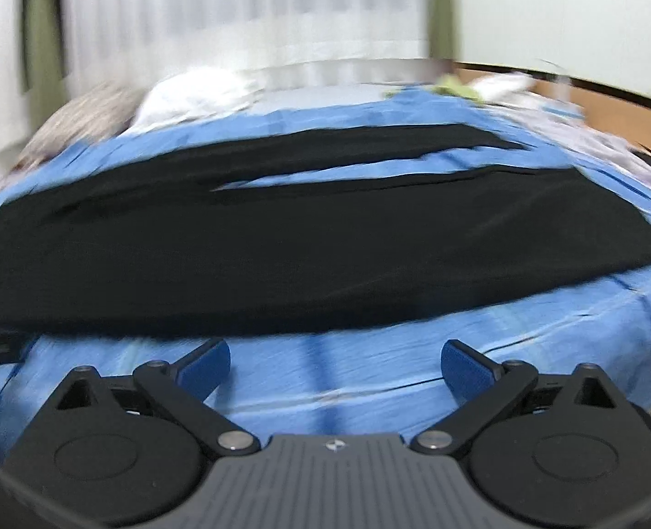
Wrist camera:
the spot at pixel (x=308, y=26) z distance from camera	145.7 cm
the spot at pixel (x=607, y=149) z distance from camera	43.3 cm
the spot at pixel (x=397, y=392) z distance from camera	14.9 cm
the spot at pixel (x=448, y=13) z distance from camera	134.1 cm
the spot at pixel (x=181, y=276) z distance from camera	24.5 cm
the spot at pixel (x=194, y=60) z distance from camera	146.9 cm
